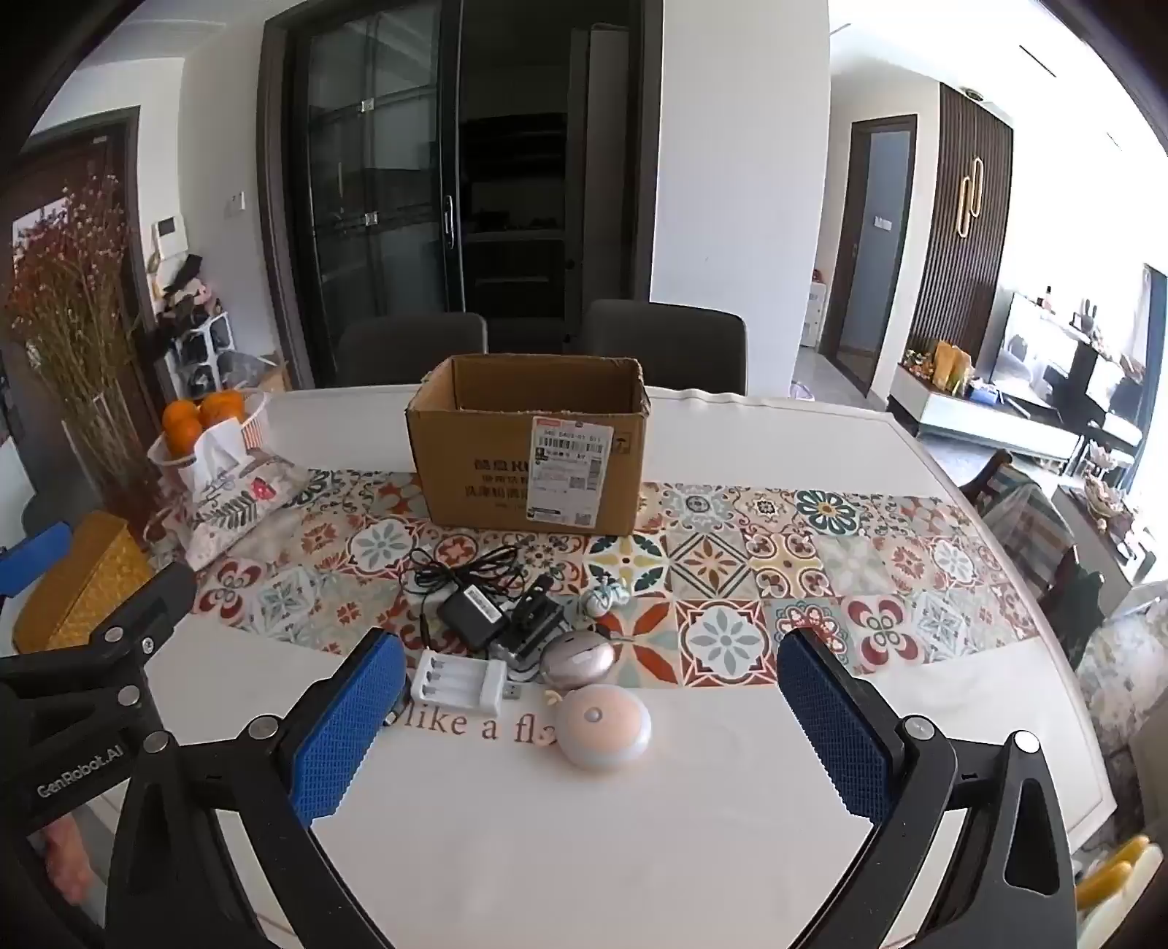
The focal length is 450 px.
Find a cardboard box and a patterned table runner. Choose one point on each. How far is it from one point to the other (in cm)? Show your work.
Cardboard box: at (520, 443), depth ≈ 41.9 cm
Patterned table runner: at (894, 581), depth ≈ 44.9 cm
Gap in the image plane ≈ 45.9 cm
Depth gap = 44.9 − 41.9 = 3.0 cm
Distance = √(gap in the image plane² + depth gap²) = √(45.9² + 3.0²) = 46.0 cm
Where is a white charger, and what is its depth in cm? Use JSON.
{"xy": [464, 683], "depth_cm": 35.2}
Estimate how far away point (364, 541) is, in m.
0.486
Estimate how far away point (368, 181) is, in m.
1.282
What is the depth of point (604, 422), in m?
0.404
